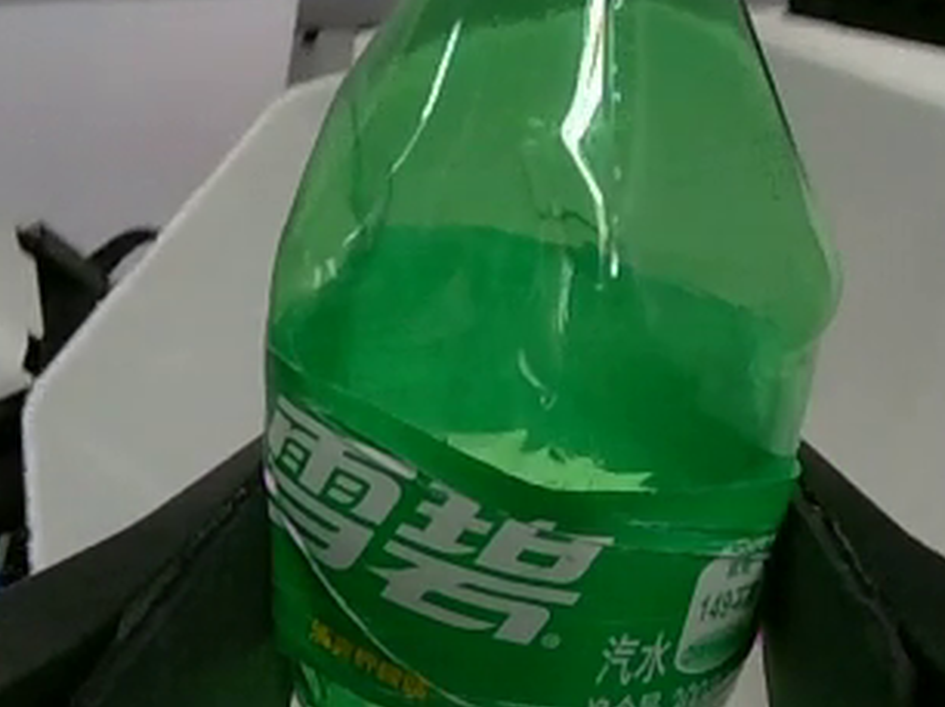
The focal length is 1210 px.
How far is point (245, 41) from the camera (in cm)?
65.4
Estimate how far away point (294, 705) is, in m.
0.126
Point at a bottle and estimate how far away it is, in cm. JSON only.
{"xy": [560, 270], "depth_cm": 9.9}
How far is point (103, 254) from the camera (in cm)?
57.3
